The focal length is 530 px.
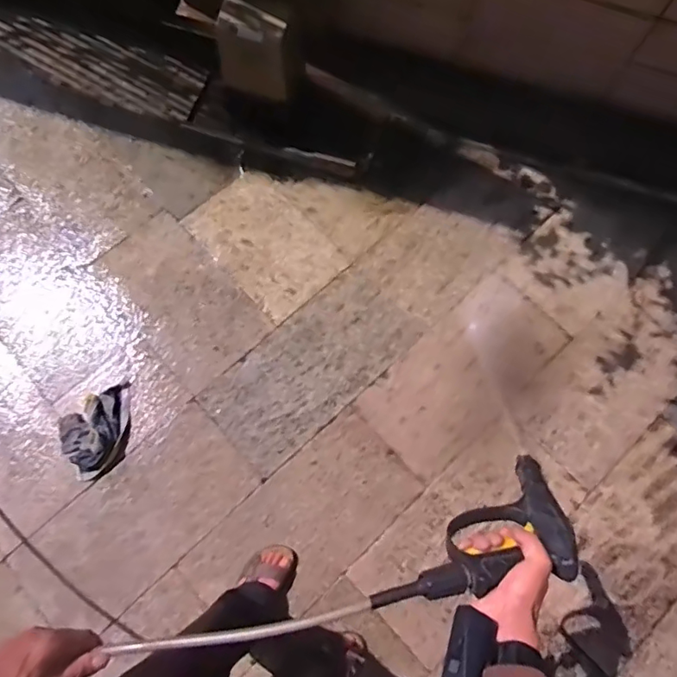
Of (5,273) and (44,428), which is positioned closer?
(44,428)

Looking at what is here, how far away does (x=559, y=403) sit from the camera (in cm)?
149.8

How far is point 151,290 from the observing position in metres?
1.58

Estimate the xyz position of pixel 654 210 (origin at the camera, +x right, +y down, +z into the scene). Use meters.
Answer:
(1.052, -0.426, 1.767)

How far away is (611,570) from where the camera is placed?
53.73 inches

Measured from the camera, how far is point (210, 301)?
1581mm

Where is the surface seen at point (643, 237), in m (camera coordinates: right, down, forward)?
(1.034, -0.341, 1.801)

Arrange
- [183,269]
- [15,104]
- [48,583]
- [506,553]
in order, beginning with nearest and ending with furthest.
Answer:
1. [506,553]
2. [48,583]
3. [183,269]
4. [15,104]

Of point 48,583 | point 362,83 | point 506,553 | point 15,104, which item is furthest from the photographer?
point 362,83

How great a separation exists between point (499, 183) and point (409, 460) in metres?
0.92

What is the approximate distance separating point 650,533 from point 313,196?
4.416ft

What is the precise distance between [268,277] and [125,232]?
0.49 metres

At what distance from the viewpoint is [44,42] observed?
192.5 cm

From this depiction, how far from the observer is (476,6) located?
1.64 m

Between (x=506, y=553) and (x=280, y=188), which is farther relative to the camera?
(x=280, y=188)

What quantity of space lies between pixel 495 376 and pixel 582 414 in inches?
10.25

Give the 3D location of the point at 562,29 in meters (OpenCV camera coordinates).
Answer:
(0.689, -0.950, 1.636)

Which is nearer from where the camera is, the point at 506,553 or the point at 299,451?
the point at 506,553

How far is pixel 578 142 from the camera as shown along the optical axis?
1.81 meters

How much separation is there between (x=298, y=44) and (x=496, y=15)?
76.8cm

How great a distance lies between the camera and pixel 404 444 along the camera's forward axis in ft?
4.81

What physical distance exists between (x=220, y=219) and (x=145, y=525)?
35.69 inches

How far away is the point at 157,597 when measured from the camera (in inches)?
52.42
